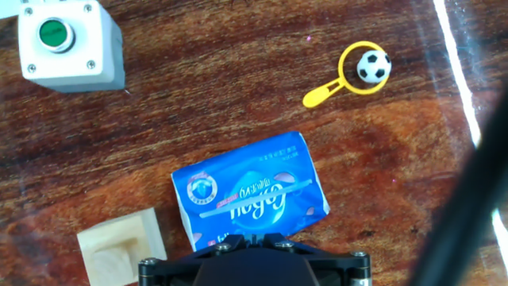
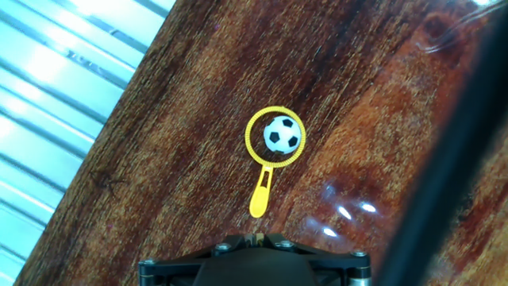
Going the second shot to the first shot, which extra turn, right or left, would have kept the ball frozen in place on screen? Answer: right
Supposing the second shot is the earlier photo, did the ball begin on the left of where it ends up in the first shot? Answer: yes
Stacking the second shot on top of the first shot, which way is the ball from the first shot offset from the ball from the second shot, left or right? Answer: right
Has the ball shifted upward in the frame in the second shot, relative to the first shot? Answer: no
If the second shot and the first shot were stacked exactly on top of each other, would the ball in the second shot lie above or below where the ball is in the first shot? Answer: below
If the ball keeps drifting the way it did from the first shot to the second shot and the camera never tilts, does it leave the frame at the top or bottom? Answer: bottom
